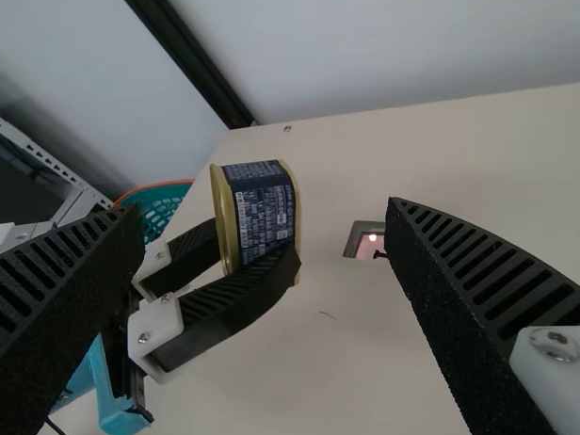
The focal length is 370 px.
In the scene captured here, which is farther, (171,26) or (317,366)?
(171,26)

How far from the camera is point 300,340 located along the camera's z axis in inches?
15.59

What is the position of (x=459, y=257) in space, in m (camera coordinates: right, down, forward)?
(0.041, 0.010, 0.088)

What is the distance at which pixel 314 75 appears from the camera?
0.596m

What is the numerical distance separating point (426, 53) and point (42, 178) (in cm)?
122.2

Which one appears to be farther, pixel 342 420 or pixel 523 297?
pixel 342 420

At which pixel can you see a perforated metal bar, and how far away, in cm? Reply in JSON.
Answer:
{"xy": [38, 153], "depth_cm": 110.8}

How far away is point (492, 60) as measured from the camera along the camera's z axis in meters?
0.464

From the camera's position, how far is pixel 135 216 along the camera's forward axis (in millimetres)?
115

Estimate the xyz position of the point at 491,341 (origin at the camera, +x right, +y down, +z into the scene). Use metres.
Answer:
(0.036, 0.022, 0.066)

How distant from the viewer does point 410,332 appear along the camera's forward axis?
342mm

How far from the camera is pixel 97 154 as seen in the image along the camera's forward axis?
124.4cm

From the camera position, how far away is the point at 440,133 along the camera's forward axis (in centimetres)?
46.1

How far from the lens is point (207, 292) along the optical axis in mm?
228

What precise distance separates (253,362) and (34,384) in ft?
1.188

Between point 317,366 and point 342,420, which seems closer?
point 342,420

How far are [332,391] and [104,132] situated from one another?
101.5 cm

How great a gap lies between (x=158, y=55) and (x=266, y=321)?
0.546 metres
